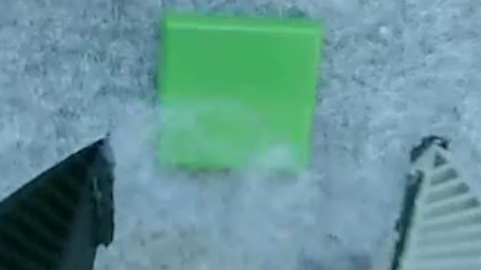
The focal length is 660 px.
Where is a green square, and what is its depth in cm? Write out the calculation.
Location: (236, 78)
Opposite edges: (159, 89), (314, 97)
Apparent size = sqrt((314 - 159)^2 + (97 - 89)^2) = 155 px
Physical size: about 3.4 cm
Distance from the camera = focal length * physical size / apparent size = 660 * 3.4 / 155 = 14.5 cm
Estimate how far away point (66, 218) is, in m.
0.108
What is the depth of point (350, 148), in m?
0.156
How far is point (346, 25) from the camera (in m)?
0.148
